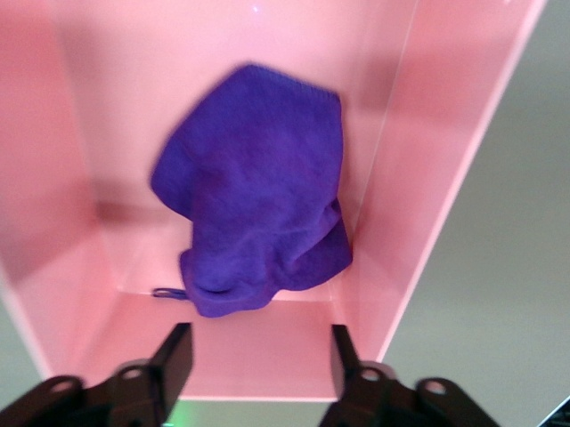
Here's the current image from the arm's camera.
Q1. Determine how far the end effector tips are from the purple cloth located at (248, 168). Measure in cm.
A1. 11.7

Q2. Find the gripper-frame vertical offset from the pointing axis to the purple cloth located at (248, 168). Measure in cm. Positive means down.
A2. -8.3

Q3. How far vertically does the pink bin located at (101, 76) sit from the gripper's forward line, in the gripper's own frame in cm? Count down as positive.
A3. -14.3

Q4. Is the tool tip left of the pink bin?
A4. Nope

